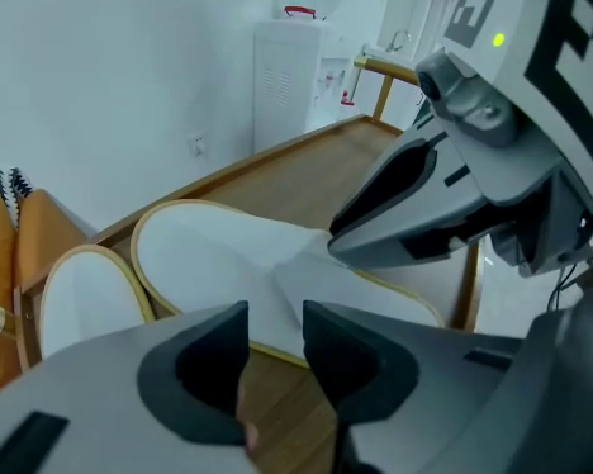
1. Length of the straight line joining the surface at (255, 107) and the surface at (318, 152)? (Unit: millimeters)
632 millimeters
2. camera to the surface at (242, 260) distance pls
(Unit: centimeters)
15.0 centimeters
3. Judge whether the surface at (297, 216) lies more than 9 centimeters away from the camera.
yes
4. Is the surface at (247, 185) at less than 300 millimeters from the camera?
yes
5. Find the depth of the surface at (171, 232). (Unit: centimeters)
14.3 centimeters
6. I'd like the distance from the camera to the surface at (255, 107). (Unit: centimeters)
68.6 centimeters
